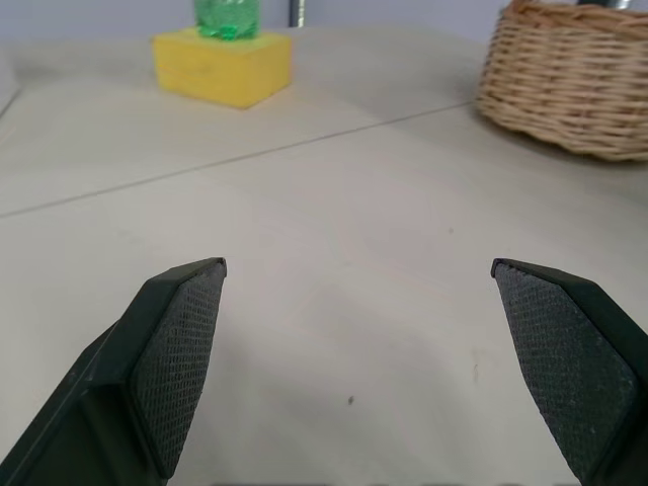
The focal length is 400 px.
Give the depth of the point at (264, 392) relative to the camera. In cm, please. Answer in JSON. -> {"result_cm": 13.3}
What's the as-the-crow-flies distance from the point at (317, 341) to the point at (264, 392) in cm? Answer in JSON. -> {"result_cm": 3.0}
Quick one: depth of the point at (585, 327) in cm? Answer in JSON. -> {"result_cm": 6.8}
